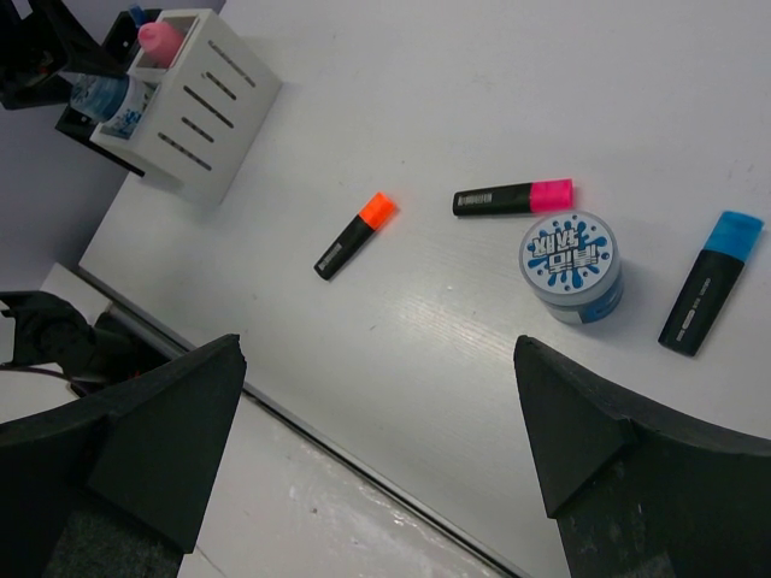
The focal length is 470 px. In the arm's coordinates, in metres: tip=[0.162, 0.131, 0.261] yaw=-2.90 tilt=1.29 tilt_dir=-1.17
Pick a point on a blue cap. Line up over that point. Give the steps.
Blue cap: at (735, 235)
Spot straight below the gripper: (545, 420)
Offset right in the image ≈ 0.143 m
Offset up in the image ≈ 0.114 m
Image right, in the arm's axes = (cos(yaw), sin(yaw)) = (cos(-2.90), sin(-2.90)) = (-0.971, -0.239)
Image up, in the arm's axes = (-sin(yaw), cos(yaw)) = (0.239, -0.971)
Move = offset right * image right + offset up * image up = 0.143 * (-0.971, -0.239) + 0.114 * (0.239, -0.971) = (-0.112, -0.145) m
New position = tip + move = (0.162, 0.131) + (-0.112, -0.145) = (0.050, -0.014) m
Length of the move = sqrt((-0.112)^2 + (-0.145)^2) = 0.183 m
Lined up before the move (within 0.02 m)? 0.183 >= 0.02, so no
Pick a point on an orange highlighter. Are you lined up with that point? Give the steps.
Orange highlighter: at (381, 207)
Spot straight below the gripper: (545, 420)
Offset right in the image ≈ -0.135 m
Offset up in the image ≈ 0.209 m
Image right, in the arm's axes = (cos(yaw), sin(yaw)) = (cos(-2.90), sin(-2.90)) = (-0.971, -0.239)
Image up, in the arm's axes = (-sin(yaw), cos(yaw)) = (0.239, -0.971)
Move = offset right * image right + offset up * image up = -0.135 * (-0.971, -0.239) + 0.209 * (0.239, -0.971) = (0.181, -0.171) m
New position = tip + move = (0.162, 0.131) + (0.181, -0.171) = (0.343, -0.040) m
Length of the move = sqrt(0.181^2 + (-0.171)^2) = 0.249 m
Lined up (within 0.02 m)? 0.249 >= 0.02, so no
